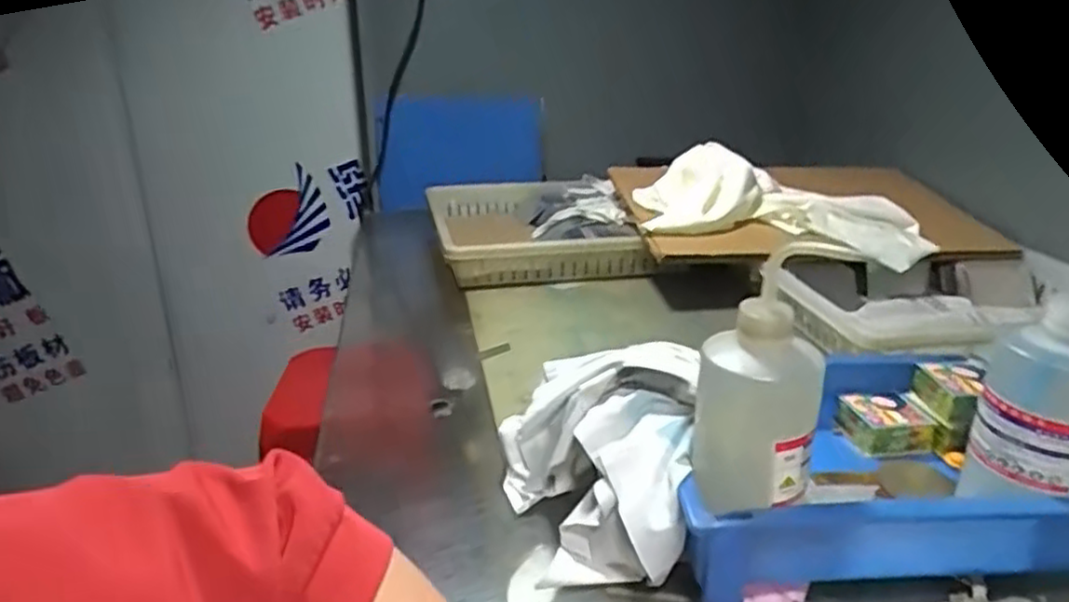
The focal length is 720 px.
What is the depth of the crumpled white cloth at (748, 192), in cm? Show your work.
Edges: (631, 198), (938, 248)
Actual span ≈ 41.4 cm
Span in pixels = √((938 - 631)² + (248 - 198)²) = 311 px
Depth = focal length · actual span / span in pixels = 720 · 41.4 / 311 = 95.8 cm
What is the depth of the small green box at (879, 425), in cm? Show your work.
Edges: (836, 423), (937, 427)
Actual span ≈ 8.1 cm
Span in pixels = √((937 - 836)² + (427 - 423)²) = 101 px
Depth = focal length · actual span / span in pixels = 720 · 8.1 / 101 = 57.7 cm
